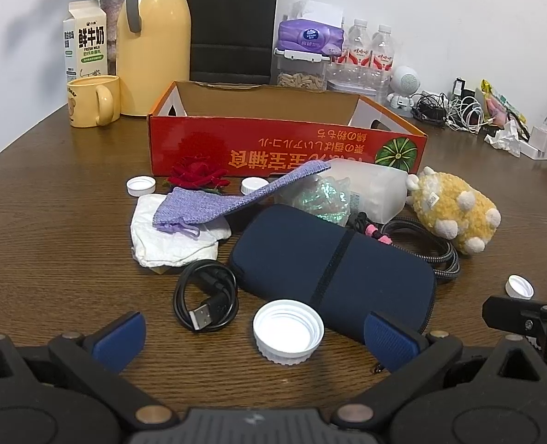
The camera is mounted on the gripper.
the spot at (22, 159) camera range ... 39.3 centimetres
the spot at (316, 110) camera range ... 58.3 centimetres
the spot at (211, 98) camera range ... 54.4 centimetres
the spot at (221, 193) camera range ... 34.6 centimetres
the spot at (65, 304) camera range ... 20.2 centimetres
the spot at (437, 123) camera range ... 81.6 centimetres
